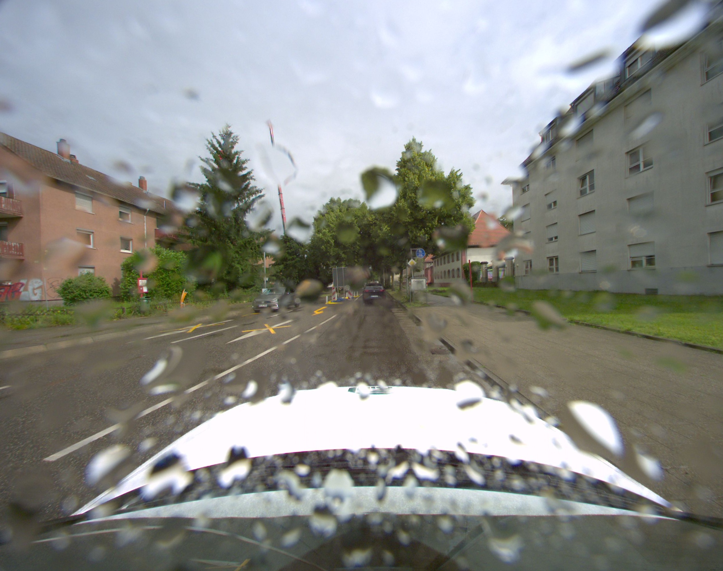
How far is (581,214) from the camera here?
64.6 ft

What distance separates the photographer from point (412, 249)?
18687 millimetres

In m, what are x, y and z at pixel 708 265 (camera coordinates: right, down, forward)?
(15.38, -0.82, 12.16)

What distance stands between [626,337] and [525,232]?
78.9 feet

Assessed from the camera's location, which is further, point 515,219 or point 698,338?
point 515,219

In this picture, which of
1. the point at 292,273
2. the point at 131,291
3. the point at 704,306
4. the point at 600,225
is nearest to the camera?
the point at 704,306

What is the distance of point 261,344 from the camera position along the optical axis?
6730 mm

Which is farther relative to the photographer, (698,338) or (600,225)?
(600,225)

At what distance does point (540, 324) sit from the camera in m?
8.32

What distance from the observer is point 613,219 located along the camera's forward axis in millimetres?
16965

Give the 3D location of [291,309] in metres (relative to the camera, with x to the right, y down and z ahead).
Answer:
(-4.60, 1.57, 16.62)

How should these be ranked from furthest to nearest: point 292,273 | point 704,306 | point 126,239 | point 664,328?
point 292,273 → point 126,239 → point 704,306 → point 664,328

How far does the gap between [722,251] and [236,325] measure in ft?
67.8

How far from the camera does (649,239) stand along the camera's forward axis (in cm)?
1475

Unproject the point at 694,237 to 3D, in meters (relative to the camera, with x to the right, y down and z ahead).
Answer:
(15.38, -2.15, 12.70)

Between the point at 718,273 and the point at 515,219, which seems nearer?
the point at 718,273

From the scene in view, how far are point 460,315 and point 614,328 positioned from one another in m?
5.15

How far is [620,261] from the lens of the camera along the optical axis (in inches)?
650

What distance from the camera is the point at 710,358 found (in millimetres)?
4418

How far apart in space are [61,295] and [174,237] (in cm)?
1307

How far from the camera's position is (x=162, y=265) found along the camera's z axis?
2205 cm

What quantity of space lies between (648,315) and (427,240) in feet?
37.0

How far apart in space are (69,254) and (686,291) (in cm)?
3780
